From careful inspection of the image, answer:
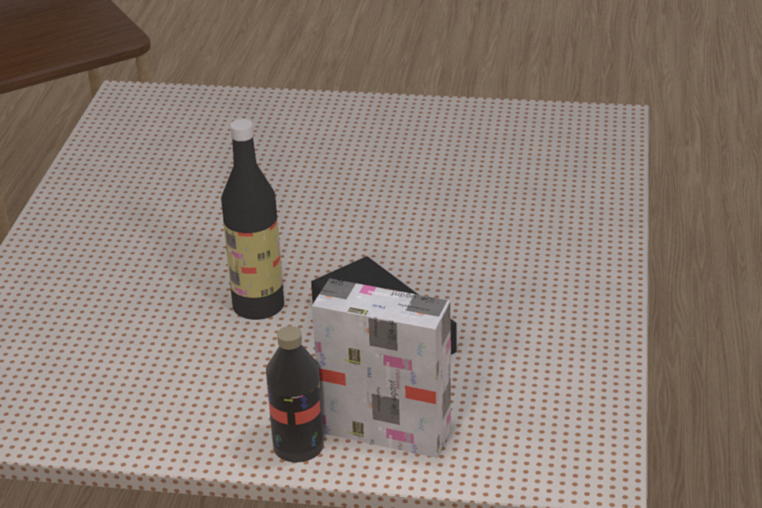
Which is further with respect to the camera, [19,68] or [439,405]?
[19,68]

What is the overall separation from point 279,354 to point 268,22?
2737 millimetres

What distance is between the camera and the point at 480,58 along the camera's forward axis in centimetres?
420.4

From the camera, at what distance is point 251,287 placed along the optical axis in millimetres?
2113

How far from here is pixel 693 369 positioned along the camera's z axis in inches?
120.05

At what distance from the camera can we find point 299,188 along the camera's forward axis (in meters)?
2.43

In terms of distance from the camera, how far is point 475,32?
4.34 meters

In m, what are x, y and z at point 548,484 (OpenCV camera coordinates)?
(0.207, 0.286, 1.850)

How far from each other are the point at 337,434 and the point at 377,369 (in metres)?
0.14

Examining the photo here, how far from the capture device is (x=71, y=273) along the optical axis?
2255 mm

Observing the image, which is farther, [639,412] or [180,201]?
[180,201]

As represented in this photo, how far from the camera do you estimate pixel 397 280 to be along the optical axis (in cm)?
212.4

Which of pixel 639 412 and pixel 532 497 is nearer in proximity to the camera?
pixel 532 497

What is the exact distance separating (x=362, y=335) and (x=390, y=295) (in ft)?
0.20

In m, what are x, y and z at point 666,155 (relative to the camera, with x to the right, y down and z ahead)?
(0.716, -0.246, 3.740)

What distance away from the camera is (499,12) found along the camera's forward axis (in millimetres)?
4443

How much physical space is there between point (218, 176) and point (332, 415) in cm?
68.3
